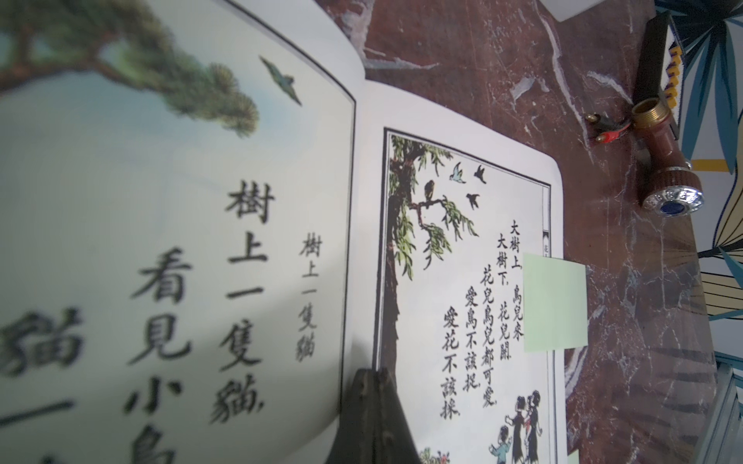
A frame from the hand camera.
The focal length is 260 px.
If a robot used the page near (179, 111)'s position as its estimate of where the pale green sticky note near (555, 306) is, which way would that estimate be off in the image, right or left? left
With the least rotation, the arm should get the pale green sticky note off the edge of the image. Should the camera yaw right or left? left
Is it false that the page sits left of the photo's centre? no
